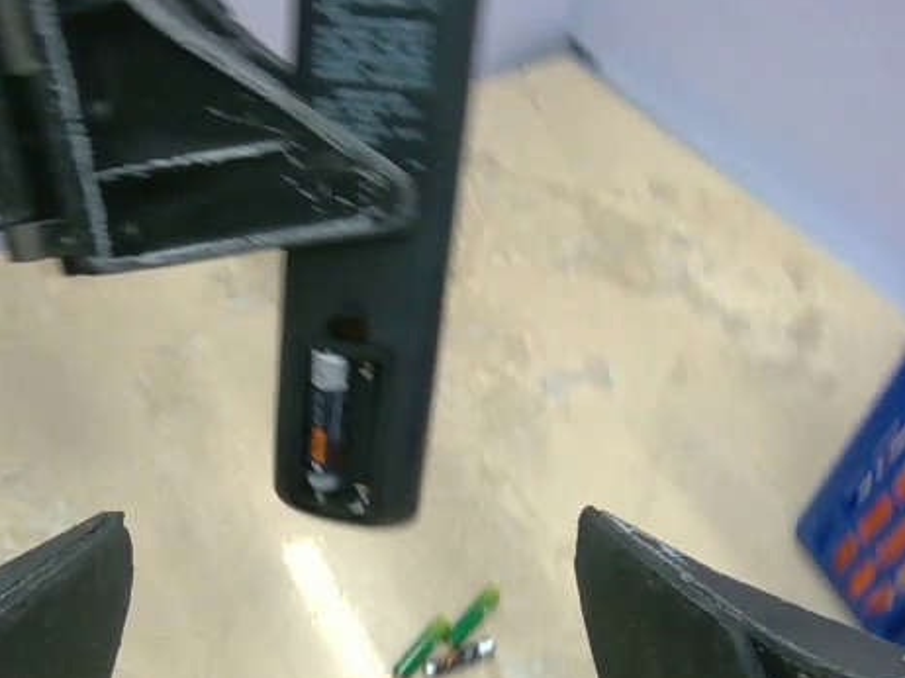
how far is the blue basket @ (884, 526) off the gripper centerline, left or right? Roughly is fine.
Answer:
With respect to the gripper tips, the lateral displacement of the blue basket is 28 centimeters right.
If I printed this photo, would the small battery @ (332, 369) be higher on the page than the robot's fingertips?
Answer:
Yes.
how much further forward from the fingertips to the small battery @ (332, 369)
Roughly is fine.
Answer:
The along-axis distance from the fingertips to the small battery @ (332, 369) works out to 7 centimeters.
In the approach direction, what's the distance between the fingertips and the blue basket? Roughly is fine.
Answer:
In the pointing direction, the distance still to close between the jaws and the blue basket is 14 centimeters.
